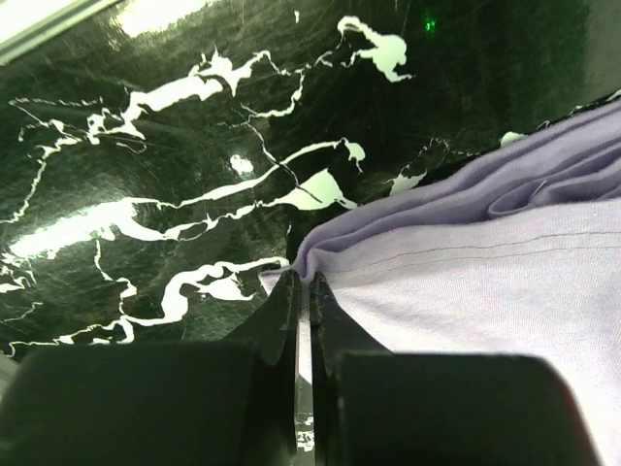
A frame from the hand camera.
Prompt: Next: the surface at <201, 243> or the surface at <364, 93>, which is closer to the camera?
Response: The surface at <364, 93>.

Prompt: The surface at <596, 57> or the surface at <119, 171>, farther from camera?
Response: The surface at <119, 171>.

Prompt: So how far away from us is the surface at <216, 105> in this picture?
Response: 11.4 cm.

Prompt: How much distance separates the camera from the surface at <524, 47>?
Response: 9.9 cm.

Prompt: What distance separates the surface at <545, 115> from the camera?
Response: 10.9 cm.

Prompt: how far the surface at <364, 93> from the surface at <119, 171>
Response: 8.6 cm.

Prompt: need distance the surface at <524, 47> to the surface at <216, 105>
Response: 8.7 cm.

